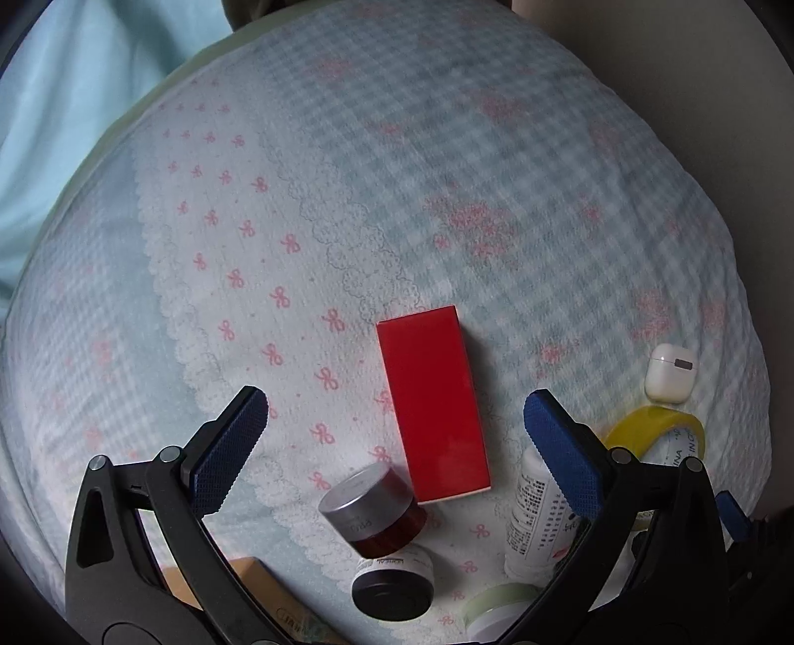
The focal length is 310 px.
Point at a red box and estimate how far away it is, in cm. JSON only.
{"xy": [423, 350], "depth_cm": 16.0}
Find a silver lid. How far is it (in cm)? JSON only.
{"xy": [370, 500], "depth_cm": 14.0}
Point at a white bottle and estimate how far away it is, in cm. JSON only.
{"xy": [541, 522], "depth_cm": 13.7}
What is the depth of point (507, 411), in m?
0.187
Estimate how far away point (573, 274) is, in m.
0.195
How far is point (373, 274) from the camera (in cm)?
20.2
